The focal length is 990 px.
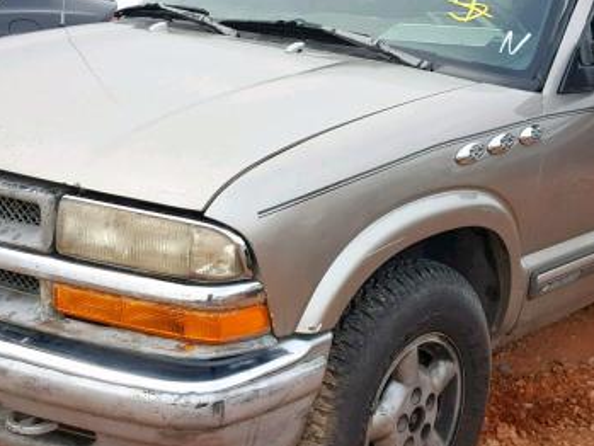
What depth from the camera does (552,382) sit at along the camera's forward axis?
163 inches

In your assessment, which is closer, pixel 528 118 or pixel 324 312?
pixel 324 312

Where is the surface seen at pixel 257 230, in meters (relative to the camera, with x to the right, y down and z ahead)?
(-0.08, 0.02, 2.14)

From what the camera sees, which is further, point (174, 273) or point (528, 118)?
point (528, 118)

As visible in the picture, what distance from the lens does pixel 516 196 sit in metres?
2.94

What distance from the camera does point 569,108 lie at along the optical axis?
3094 millimetres

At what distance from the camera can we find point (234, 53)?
3.07 m

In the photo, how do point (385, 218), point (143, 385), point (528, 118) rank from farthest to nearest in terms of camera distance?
point (528, 118) → point (385, 218) → point (143, 385)

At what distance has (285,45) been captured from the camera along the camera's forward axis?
3.21 metres

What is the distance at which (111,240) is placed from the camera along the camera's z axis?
2.18 meters

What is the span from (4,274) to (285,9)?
60.3 inches

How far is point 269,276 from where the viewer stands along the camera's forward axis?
218cm

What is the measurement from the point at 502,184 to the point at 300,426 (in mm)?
997

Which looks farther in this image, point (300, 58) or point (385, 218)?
point (300, 58)

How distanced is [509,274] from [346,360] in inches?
33.2

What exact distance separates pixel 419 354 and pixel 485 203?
468 millimetres

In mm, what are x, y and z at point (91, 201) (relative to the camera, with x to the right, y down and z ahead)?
(-456, -47, 2186)

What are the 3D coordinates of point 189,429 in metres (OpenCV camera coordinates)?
(-0.23, 0.44, 2.10)

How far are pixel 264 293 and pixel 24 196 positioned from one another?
1.98 feet

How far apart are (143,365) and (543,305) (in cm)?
164

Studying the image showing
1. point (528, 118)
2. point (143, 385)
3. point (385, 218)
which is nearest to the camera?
point (143, 385)

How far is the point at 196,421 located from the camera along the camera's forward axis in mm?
2080

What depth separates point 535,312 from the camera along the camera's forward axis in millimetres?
3271
